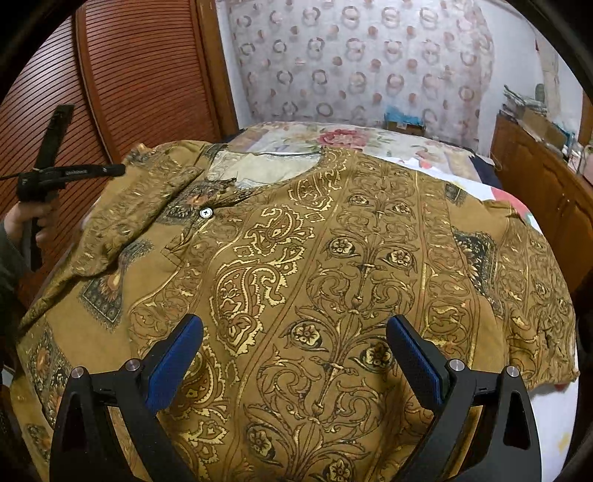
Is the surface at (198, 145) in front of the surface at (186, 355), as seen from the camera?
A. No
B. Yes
A
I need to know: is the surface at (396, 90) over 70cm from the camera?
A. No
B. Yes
B
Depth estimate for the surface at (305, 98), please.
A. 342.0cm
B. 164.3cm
B
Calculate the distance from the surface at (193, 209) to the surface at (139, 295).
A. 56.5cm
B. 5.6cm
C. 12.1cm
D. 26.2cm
C
